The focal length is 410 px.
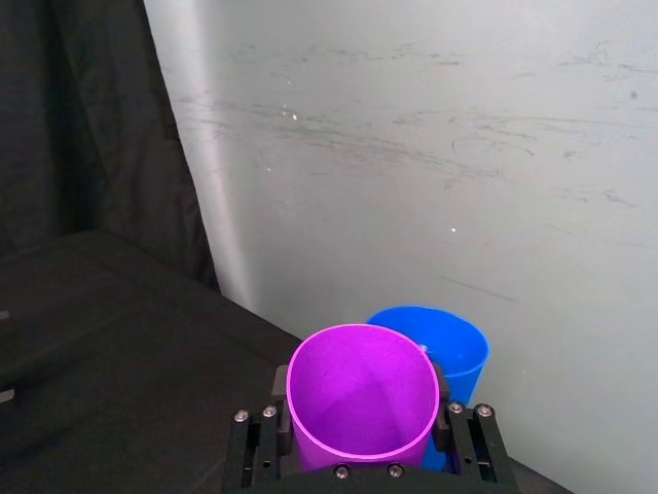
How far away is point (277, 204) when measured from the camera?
2.848ft

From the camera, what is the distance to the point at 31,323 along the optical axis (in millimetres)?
520

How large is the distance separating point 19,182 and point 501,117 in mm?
770

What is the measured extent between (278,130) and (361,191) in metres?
0.213

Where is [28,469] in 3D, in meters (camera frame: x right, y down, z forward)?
(-0.255, 0.189, 0.342)

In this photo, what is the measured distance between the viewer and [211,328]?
0.500m

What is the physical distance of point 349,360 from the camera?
0.560ft

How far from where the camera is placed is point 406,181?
25.29 inches

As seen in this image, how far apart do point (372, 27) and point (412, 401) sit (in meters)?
0.562

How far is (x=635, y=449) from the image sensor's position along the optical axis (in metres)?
0.579

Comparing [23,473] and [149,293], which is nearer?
[23,473]

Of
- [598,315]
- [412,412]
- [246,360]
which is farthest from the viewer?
[598,315]

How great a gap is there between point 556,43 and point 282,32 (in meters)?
0.430

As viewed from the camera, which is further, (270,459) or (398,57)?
(398,57)

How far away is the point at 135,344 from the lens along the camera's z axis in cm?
48.0

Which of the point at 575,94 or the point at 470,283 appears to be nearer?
the point at 575,94

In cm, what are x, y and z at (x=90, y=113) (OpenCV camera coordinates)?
(-44.4, -25.1, 75.0)

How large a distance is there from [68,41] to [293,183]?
17.91 inches

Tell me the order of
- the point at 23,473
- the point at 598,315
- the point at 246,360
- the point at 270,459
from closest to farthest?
the point at 270,459 → the point at 23,473 → the point at 246,360 → the point at 598,315

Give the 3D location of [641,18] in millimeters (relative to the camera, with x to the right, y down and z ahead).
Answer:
(309, -227, 398)

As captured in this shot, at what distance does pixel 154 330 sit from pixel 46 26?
1.782 ft

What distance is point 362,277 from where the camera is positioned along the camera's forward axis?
0.792 metres

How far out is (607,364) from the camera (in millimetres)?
555
